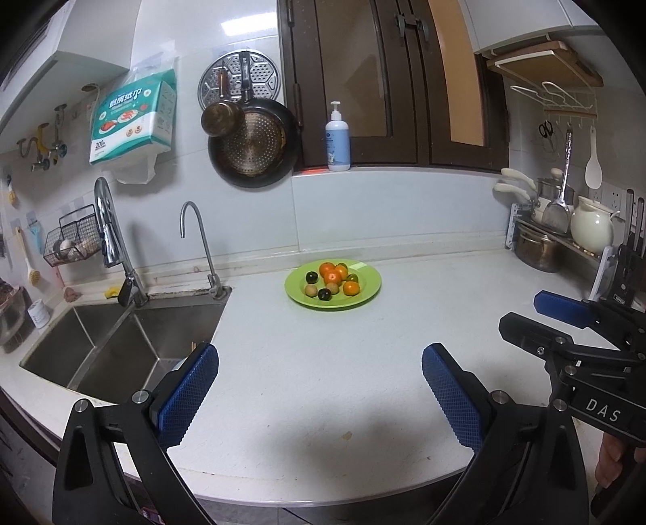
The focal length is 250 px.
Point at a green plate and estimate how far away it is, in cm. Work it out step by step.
Position in the image: (370, 283)
Edges: (284, 284), (381, 284)
Span in pixels = 381 - 284 = 97 px
Actual span ≈ 21.9 cm
Distance = focal length · actual span / span in pixels = 250 · 21.9 / 97 = 56.4 cm
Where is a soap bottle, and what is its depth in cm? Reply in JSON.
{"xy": [337, 139], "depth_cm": 55.1}
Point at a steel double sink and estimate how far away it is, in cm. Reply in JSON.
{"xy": [121, 347], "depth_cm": 50.0}
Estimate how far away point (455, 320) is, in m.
0.426
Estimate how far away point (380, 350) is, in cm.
38.5
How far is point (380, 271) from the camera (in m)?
0.629
